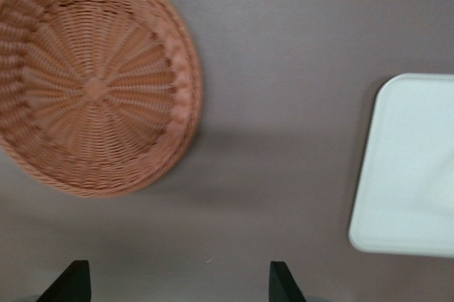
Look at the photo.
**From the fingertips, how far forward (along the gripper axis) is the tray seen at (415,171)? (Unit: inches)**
Looks like 11.0 in.

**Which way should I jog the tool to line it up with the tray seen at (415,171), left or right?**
Hmm, right.

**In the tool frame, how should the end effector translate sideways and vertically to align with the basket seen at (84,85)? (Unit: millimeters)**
The gripper should go 154 mm left and 123 mm up.

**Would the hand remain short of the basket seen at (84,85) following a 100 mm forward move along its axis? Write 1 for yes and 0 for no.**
1

